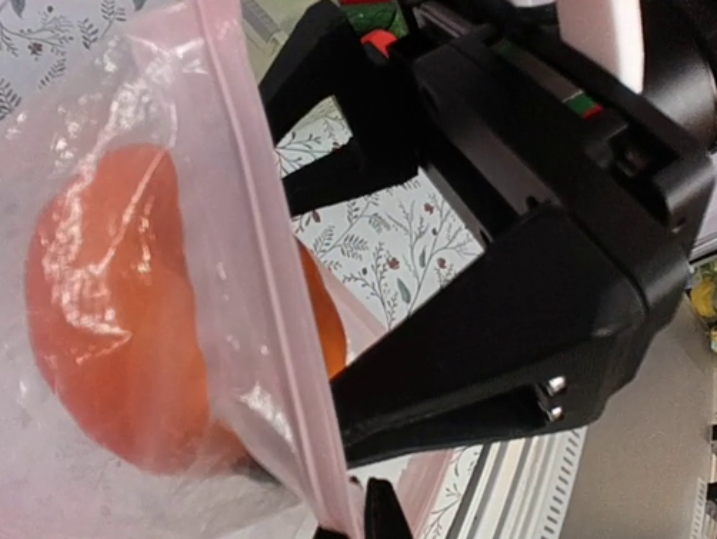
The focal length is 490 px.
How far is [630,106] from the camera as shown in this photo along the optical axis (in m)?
0.071

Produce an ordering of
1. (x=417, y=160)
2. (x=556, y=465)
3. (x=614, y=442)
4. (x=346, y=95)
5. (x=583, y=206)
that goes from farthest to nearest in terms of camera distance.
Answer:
(x=614, y=442)
(x=556, y=465)
(x=417, y=160)
(x=346, y=95)
(x=583, y=206)

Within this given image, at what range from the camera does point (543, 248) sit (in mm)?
67

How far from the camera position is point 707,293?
27.30 inches

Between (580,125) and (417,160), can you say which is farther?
(417,160)

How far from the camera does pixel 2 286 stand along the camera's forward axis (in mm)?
248

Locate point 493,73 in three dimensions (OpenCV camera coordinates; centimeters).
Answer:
(2.6, -3.7, 8.6)

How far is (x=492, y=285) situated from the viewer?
7.1 centimetres

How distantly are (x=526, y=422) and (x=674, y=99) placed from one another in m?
0.079

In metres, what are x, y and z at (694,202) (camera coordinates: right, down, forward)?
(0.054, -0.010, 0.065)

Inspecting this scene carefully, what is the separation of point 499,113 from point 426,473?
330 mm

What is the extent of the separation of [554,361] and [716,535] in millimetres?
878

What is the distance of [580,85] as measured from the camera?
0.255 ft

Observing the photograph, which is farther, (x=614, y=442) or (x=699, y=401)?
(x=699, y=401)

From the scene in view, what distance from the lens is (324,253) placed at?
1.290ft

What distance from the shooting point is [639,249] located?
60 millimetres

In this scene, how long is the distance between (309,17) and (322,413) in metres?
0.106
